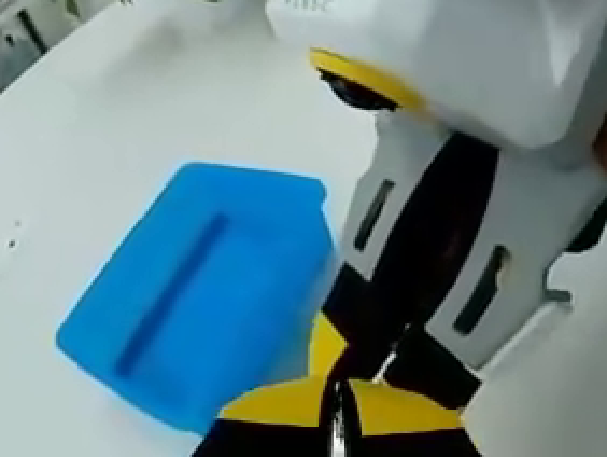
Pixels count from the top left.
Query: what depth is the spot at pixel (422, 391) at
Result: 13.1 cm
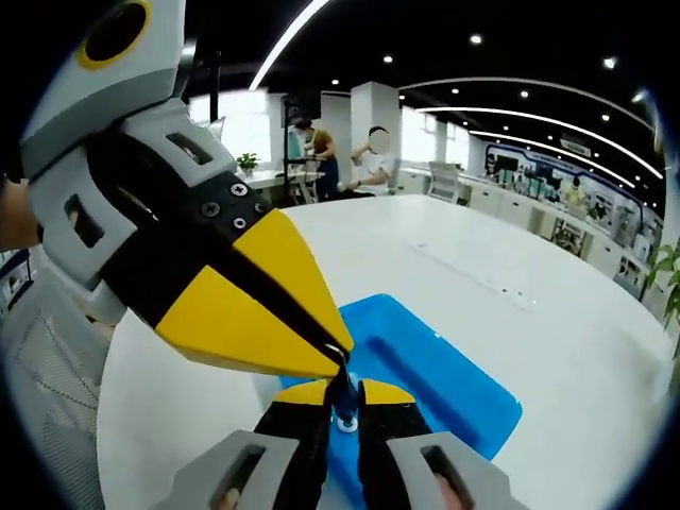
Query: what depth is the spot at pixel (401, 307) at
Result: 19.7 cm
